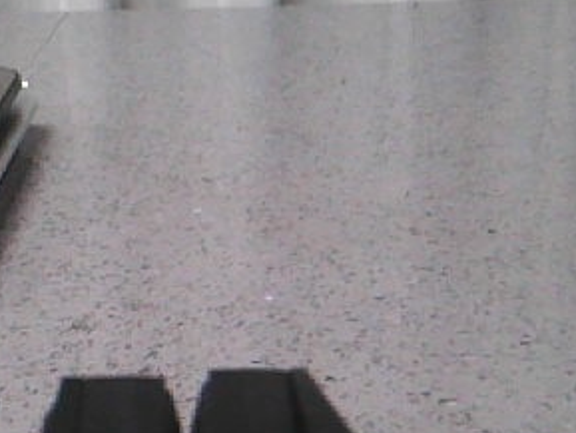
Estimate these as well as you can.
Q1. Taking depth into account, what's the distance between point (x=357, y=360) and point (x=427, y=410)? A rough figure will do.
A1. 3 centimeters.

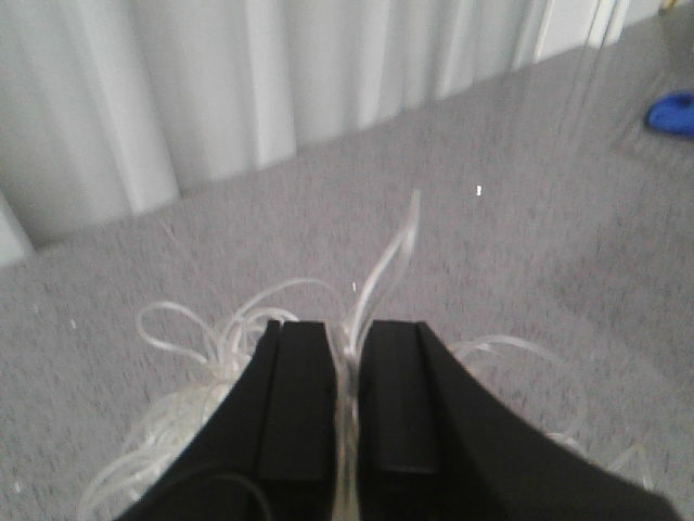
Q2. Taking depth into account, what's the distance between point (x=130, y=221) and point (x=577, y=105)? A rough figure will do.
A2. 55 centimeters.

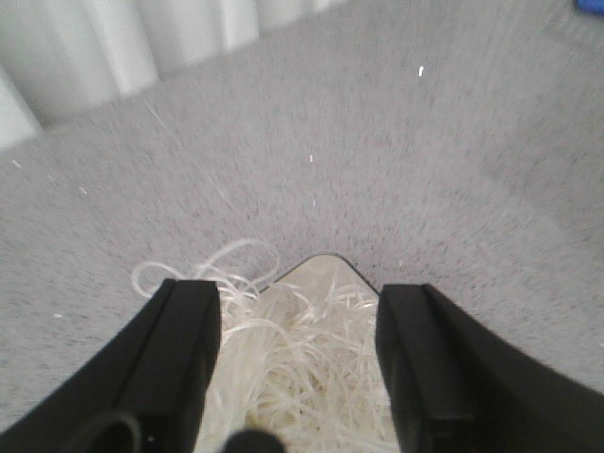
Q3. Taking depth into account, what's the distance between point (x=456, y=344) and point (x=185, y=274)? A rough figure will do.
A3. 31 centimeters.

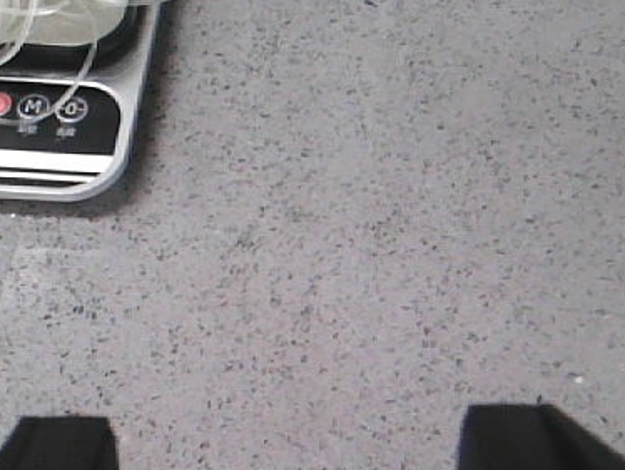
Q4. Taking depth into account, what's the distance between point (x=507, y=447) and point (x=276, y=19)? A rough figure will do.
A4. 29 centimeters.

